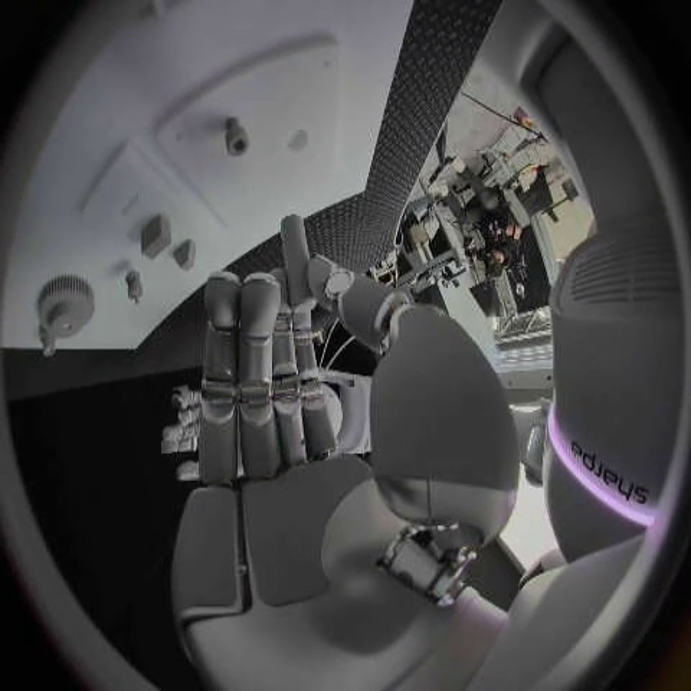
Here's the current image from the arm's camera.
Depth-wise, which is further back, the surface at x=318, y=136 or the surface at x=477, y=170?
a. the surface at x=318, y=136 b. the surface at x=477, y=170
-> b
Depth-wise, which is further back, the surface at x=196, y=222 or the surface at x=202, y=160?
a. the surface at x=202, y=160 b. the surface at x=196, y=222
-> b
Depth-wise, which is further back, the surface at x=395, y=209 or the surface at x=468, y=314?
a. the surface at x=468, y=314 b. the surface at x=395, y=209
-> a
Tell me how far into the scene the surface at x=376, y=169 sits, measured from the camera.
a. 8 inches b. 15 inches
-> a
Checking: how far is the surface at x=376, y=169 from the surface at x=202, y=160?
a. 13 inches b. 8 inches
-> b
